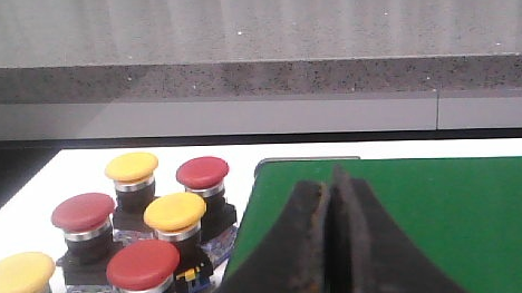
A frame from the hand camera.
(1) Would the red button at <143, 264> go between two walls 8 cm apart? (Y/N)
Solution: Y
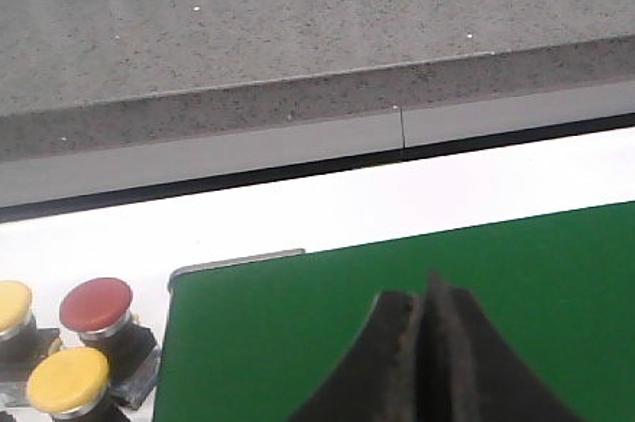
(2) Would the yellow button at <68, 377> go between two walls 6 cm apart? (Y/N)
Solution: Y
